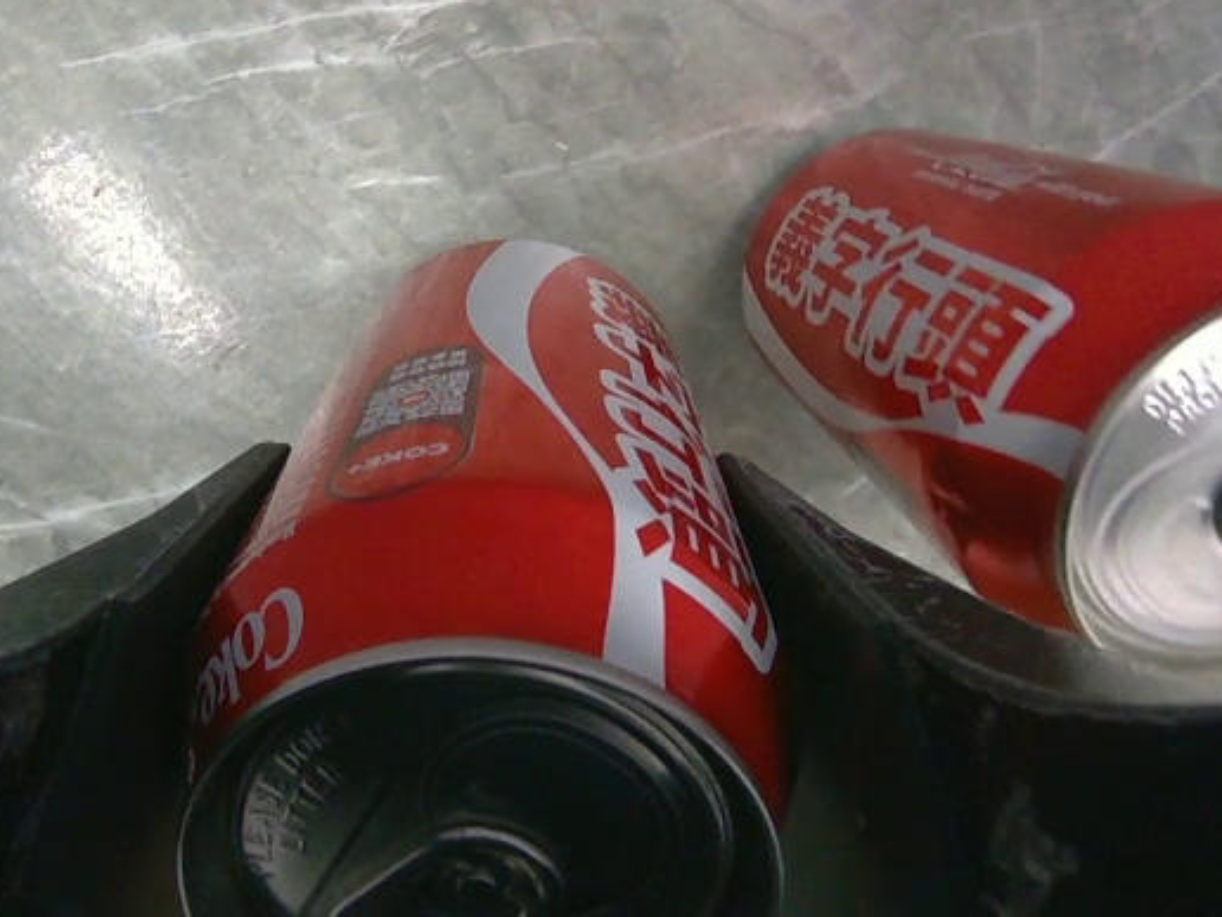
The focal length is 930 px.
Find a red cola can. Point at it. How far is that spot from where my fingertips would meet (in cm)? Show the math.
Where the fingertips would meet: pixel (519, 471), depth: about 14.9 cm
Red cola can: pixel (484, 674), depth: about 7.4 cm
Ahead = object depth - fingertip depth = 7.4 - 14.9 = -7.5 cm
Right of the fingertips: about -0.3 cm
Down from the fingertips: about 0.7 cm
Total distance = sqrt(ahead^2 + right^2 + down^2) = sqrt((-7.5)^2 + (-0.3)^2 + 0.7^2) = 7.5 cm
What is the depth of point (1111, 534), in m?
0.108
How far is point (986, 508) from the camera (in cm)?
11.5
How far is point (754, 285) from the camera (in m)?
0.197
